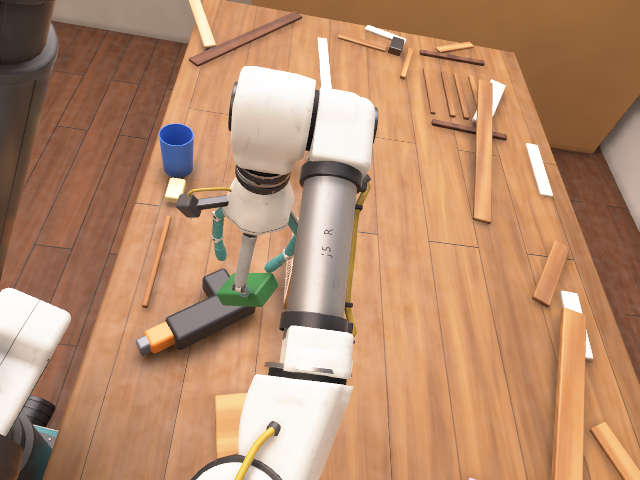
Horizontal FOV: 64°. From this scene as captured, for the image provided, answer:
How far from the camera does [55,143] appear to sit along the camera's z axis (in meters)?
2.145

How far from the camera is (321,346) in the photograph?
412 mm

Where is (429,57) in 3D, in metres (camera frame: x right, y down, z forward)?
(0.355, -0.591, 1.650)

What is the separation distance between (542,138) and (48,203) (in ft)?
5.777

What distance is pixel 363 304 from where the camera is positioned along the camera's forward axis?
3.378ft

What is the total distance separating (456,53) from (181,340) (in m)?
1.335

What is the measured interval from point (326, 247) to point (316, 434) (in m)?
0.151

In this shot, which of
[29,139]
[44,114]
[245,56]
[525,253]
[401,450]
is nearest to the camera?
[29,139]

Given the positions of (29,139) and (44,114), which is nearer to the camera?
(29,139)

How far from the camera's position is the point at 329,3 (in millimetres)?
2140

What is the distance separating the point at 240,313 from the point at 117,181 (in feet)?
4.544

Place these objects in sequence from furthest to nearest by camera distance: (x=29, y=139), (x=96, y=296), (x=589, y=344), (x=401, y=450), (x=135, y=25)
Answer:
(x=135, y=25) → (x=96, y=296) → (x=589, y=344) → (x=401, y=450) → (x=29, y=139)

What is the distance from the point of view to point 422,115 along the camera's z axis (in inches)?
57.18

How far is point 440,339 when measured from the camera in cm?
101.1

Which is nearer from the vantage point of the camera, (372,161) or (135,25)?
(372,161)

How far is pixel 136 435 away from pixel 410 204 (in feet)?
2.522

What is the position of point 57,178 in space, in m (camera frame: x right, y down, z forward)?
(-1.048, -0.246, 2.034)

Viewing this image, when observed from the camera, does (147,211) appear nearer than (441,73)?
Yes

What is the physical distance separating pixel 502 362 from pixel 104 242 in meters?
1.479

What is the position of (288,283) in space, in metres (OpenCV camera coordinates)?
(-0.057, 0.079, 0.928)

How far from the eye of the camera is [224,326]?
0.932m

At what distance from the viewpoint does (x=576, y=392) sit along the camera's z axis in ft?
3.162

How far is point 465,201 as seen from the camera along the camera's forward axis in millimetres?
1266
